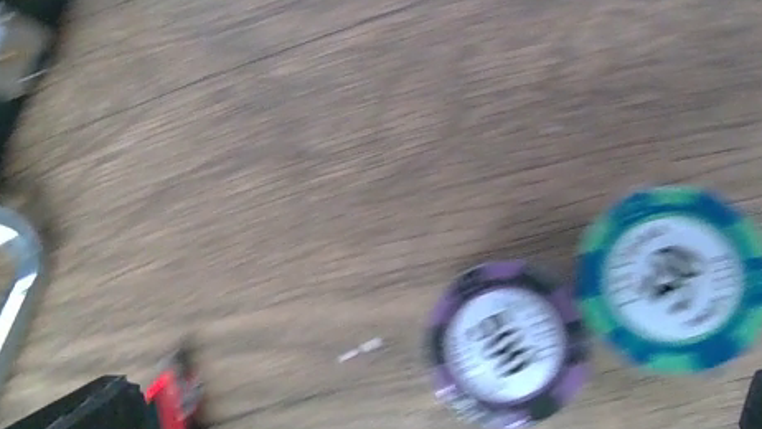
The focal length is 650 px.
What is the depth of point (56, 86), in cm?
23.8
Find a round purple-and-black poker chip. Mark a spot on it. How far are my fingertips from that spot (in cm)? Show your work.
Where the fingertips would meet: at (444, 415), depth ≈ 9.5 cm
Round purple-and-black poker chip: at (508, 335), depth ≈ 15.8 cm
Ahead = object depth - fingertip depth = 15.8 - 9.5 = 6.3 cm
Right of the fingertips ≈ 1.7 cm
Down from the fingertips ≈ 0.3 cm
Straight-line distance = √(ahead² + right² + down²) = √(6.3² + 1.7² + 0.3²) = 6.5 cm
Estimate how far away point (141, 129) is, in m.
0.23
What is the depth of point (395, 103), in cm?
20.1
